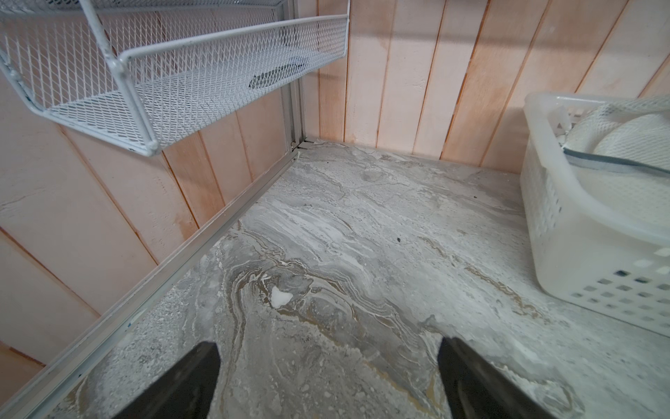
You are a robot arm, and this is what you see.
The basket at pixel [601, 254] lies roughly 7.9 inches from the fingertips.
